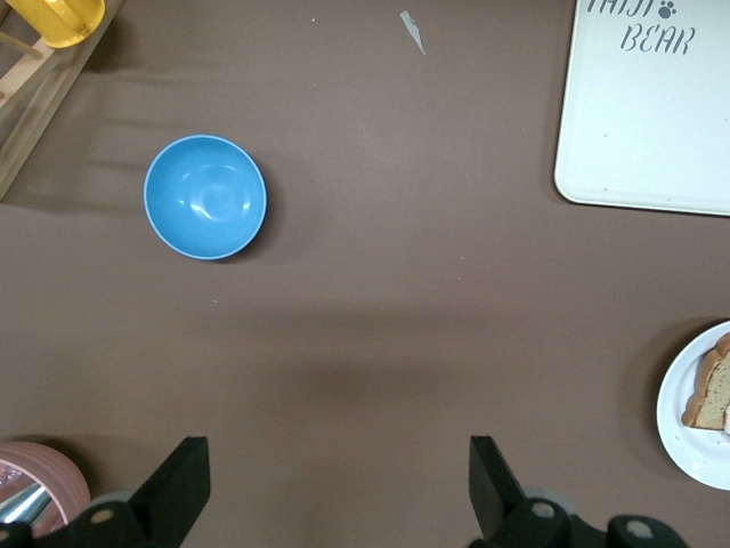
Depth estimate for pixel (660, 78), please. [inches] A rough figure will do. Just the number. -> 20
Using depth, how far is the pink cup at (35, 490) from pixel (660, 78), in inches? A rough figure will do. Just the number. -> 35
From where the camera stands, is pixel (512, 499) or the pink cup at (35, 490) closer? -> pixel (512, 499)
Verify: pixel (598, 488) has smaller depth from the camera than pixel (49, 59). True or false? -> false
